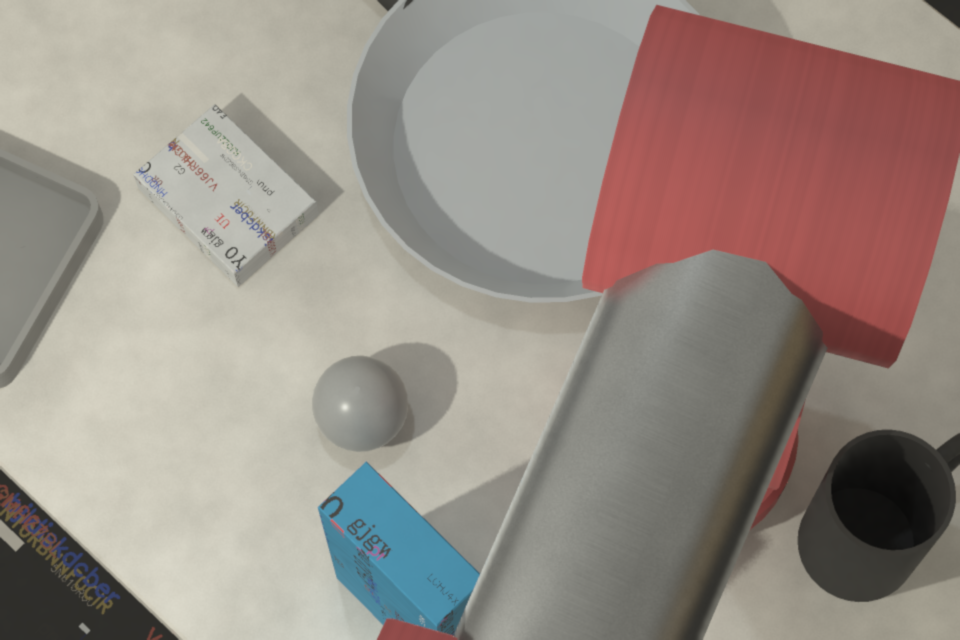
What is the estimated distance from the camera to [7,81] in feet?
4.69

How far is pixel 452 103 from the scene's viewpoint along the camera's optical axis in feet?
4.66

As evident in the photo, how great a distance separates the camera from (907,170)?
0.70 metres

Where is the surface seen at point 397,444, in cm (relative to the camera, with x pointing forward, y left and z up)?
(135.0, 4.9, -7.5)

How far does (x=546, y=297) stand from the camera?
1333mm

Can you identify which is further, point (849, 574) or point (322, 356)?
point (322, 356)

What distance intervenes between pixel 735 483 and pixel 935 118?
0.430ft

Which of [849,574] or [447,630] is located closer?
[447,630]

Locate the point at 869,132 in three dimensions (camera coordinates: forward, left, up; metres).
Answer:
(0.703, -0.122, 0.059)

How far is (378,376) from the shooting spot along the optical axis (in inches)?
51.53

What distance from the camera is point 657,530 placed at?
704mm

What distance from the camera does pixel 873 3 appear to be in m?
1.45

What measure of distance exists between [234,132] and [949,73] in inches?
17.85

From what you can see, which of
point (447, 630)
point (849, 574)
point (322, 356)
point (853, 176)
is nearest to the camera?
point (853, 176)

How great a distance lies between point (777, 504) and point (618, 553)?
64.9 centimetres

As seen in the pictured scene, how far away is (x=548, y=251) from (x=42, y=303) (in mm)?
309

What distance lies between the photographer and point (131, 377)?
1364mm
